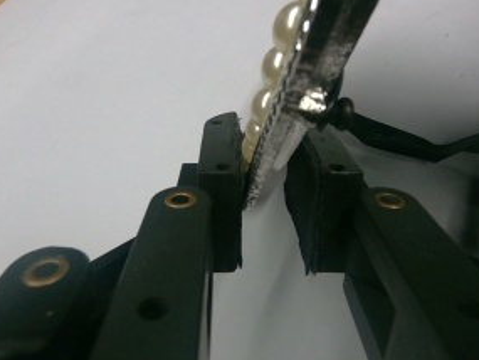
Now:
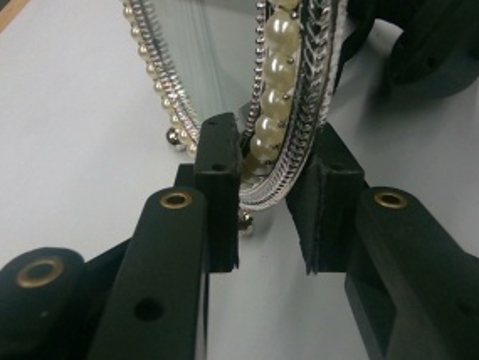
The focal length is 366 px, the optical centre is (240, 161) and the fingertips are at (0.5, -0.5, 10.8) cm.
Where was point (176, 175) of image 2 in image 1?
[294, 150]
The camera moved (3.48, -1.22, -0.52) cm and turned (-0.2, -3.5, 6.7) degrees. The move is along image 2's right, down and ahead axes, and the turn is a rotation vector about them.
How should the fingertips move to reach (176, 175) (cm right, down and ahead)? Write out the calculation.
In image 1: (294, 150)
Lens distortion: small
Without the rotation = (294, 150) rotated by (0.2, 3.5, -6.7) degrees = (315, 141)
Shift in x = 315 − 176 = 139 px
Pixels from centre = 315 − 240 = 75 px
Depth = (focal length × move right − pixels from centre × move ahead) ÷ shift = (366 × 3.48 − 75 × (-0.52)) ÷ 139 = (1273.68 − (-39)) ÷ 139 = 1312.68 ÷ 139 = 9.4 cm
Right of the camera = (x − centre x) × depth ÷ focal length = (176 − 240) × 9.4 ÷ 366 = -1.6 cm
Down from the camera = (y − centre y) × depth ÷ focal length = (175 − 161) × 9.4 ÷ 366 = 0.4 cm
From the fingertips = (right, down, depth) − fingertips = (-1.6, 0.4, 9.4) − (0.5, -0.5, 10.8) = (-2.1, 0.9, -1.4) cm
Would the fingertips close on that exact spot? maybe
